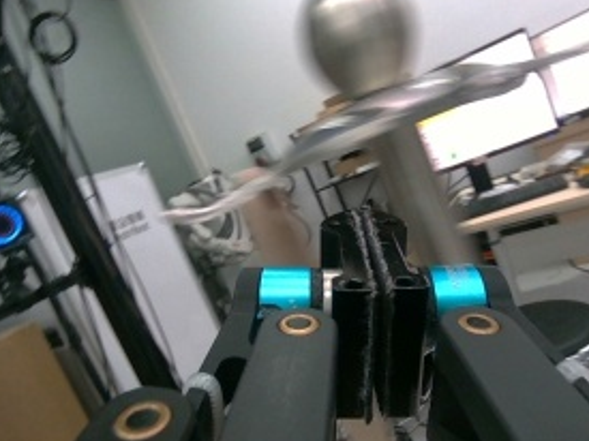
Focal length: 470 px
### Compare the depth of point [121, 95] and point [95, 309]; which is closer to the camera?
Point [95, 309].

### Give me the range from the camera to point [322, 339]. Report lengths in meters.
0.07 meters.

### Do you see a ball anywhere?
Yes.

